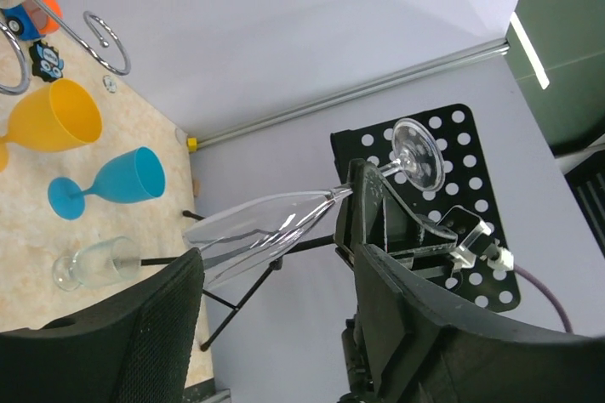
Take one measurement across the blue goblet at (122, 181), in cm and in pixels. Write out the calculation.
True span ≈ 18.6 cm
Edges: (52, 208), (161, 167)
Span in the image = √((161 - 52)² + (208 - 167)²) = 116 px
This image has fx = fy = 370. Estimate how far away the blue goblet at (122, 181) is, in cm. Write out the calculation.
Depth = focal length × true span / span in the image = 370 × 18.6 / 116 = 59.3 cm
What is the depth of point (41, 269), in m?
0.54
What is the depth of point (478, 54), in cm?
97.8
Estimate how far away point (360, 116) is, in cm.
105.7
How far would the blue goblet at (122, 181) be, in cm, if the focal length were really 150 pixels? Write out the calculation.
Depth = focal length × true span / span in the image = 150 × 18.6 / 116 = 24.1 cm
